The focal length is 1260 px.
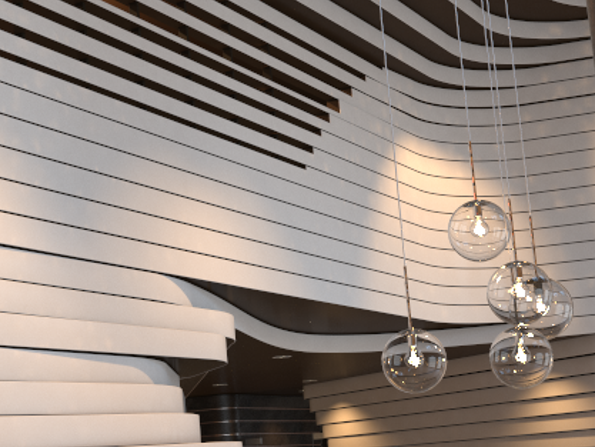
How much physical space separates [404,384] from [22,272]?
149 inches

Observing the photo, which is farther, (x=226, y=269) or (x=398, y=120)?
(x=398, y=120)

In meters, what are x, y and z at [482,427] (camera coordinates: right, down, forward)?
(2.05, 2.27, 14.11)

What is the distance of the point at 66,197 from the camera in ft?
23.2

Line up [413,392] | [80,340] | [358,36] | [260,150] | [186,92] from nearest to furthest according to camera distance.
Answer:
[413,392] → [80,340] → [186,92] → [260,150] → [358,36]

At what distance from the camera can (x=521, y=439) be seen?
44.9 feet

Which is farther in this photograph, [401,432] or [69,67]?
[401,432]

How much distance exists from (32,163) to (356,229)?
424 cm

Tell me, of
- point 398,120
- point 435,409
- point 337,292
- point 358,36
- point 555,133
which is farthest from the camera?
point 435,409

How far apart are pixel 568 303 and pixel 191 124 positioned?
5449 mm

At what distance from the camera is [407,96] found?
39.7 feet

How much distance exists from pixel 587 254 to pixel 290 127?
4014 mm

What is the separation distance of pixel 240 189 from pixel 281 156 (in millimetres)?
824

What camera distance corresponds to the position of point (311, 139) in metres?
10.1

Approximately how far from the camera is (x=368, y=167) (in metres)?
11.0

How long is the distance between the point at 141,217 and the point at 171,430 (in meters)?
1.43

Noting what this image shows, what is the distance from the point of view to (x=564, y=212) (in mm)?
12529

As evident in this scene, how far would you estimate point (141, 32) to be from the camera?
8.25 metres

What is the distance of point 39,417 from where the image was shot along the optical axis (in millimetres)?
6241

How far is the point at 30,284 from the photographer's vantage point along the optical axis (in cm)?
666

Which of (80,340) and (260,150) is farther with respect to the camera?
(260,150)

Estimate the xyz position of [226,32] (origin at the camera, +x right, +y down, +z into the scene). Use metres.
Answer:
(-0.53, -1.40, 9.26)

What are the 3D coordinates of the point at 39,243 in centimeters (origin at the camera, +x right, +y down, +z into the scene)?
(-141, 11, 677)
